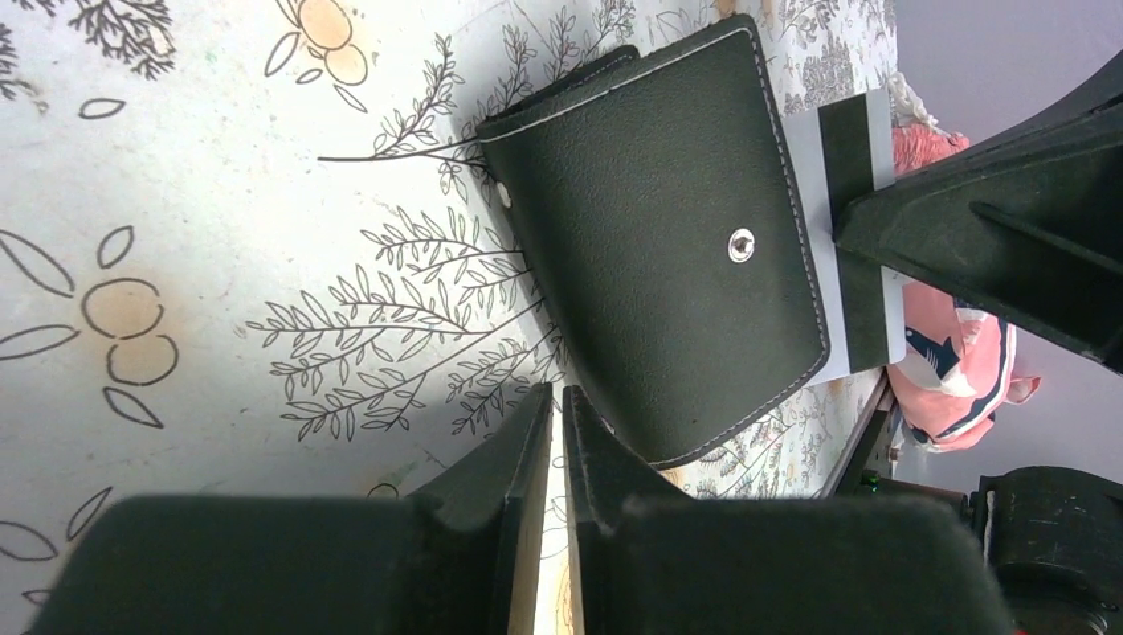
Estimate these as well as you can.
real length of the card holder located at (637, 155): 11.0 cm.
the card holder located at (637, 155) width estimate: 7.1 cm.
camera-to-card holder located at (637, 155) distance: 12.9 cm.
